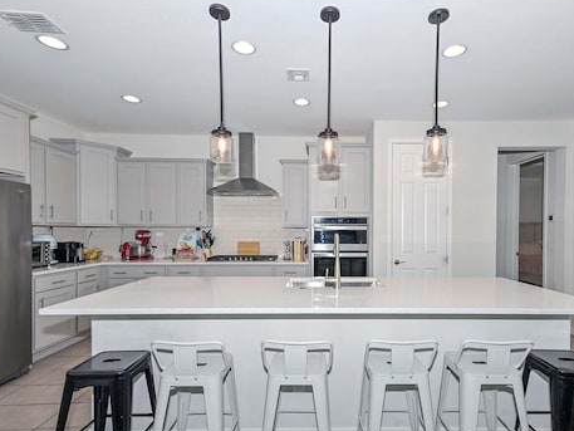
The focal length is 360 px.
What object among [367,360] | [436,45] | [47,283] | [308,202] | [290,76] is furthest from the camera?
[308,202]

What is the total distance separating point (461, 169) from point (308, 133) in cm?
202

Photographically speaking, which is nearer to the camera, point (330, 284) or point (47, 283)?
point (330, 284)

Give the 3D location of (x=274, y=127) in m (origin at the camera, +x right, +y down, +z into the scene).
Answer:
(-0.14, -1.11, 4.69)

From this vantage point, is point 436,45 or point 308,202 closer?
point 436,45

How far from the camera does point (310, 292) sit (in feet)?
7.48

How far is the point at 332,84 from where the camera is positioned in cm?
319

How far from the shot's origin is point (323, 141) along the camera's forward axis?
2.38 metres

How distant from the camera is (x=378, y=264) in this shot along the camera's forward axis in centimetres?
424

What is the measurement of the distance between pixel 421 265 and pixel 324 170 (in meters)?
1.65

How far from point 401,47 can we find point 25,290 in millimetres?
3671

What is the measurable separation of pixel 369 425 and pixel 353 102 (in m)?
2.93

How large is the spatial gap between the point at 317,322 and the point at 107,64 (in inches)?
99.3

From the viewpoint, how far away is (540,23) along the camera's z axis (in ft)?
6.99

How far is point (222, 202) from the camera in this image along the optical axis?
5.25 metres

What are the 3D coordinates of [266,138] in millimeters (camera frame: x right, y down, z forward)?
(-260, -1074, 5234)

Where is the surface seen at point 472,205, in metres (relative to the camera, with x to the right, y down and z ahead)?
(2.24, -0.12, 4.18)

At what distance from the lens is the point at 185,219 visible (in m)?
4.98

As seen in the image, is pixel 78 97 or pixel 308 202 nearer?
pixel 78 97

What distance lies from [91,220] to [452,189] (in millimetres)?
4471

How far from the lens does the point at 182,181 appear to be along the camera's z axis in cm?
498

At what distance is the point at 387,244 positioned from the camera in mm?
4215

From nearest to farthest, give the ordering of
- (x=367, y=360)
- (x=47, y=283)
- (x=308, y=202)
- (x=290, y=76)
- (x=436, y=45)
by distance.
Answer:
1. (x=367, y=360)
2. (x=436, y=45)
3. (x=290, y=76)
4. (x=47, y=283)
5. (x=308, y=202)
